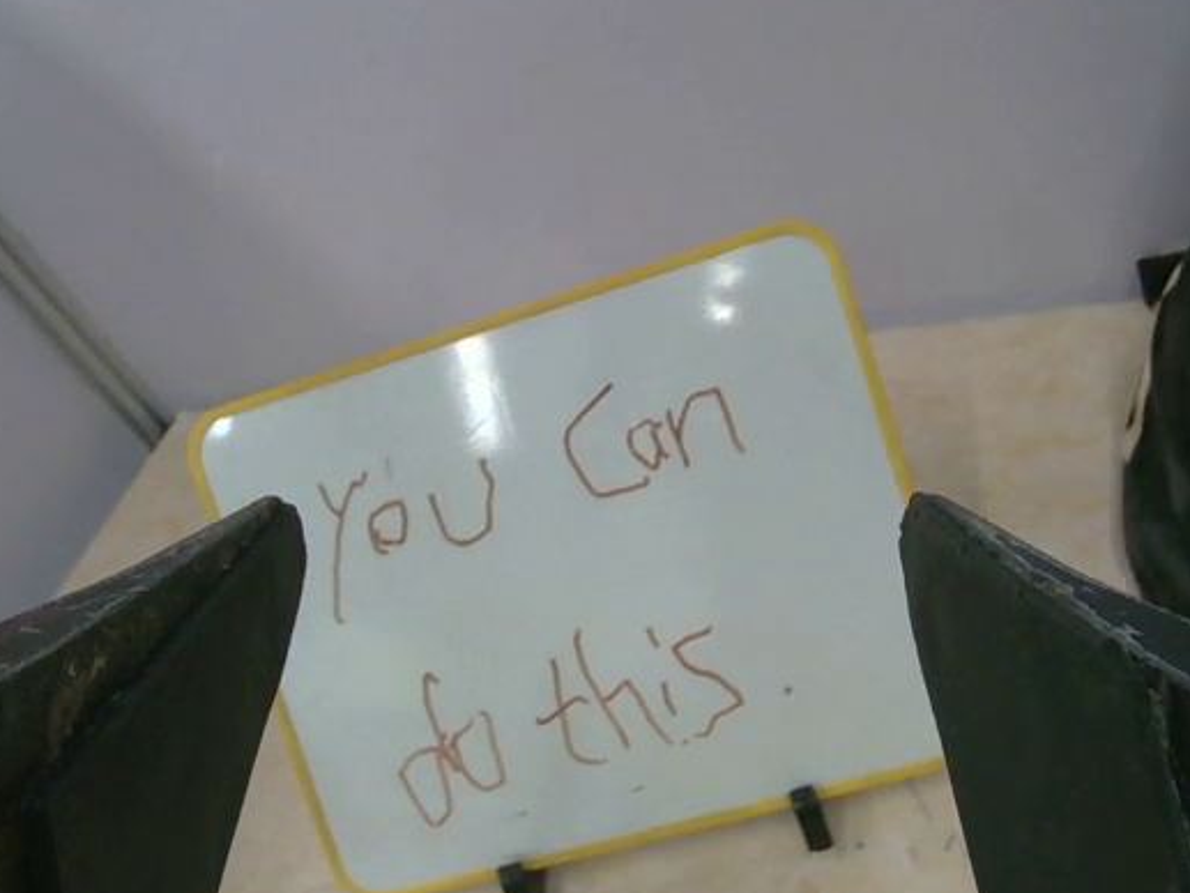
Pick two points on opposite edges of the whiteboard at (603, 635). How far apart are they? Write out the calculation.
Real size ≈ 27.6 cm
Edges: (503, 319), (667, 835)
Size in the image = √((667 - 503)² + (835 - 319)²) = 541 px
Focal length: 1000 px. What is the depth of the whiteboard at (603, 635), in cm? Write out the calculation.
Distance from the camera = focal length · real size / size in the image = 1000 · 27.6 / 541 = 51.0 cm
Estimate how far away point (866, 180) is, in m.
0.71
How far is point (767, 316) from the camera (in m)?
0.48
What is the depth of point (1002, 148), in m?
0.67
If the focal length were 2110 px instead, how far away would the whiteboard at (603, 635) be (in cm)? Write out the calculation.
Distance from the camera = focal length · real size / size in the image = 2110 · 27.6 / 541 = 107.6 cm
